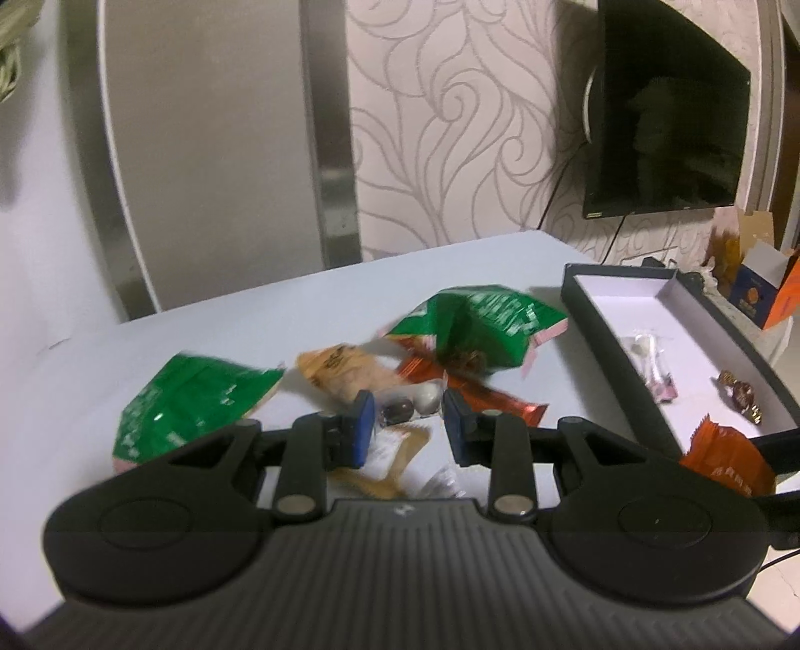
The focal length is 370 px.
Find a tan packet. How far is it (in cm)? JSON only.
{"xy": [343, 371], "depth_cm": 25.8}
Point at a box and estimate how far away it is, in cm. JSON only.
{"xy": [612, 303], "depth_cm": 38.5}
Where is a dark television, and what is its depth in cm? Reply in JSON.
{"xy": [668, 107], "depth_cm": 58.8}
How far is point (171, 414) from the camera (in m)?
0.199
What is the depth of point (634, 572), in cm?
3.7
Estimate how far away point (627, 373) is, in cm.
25.2
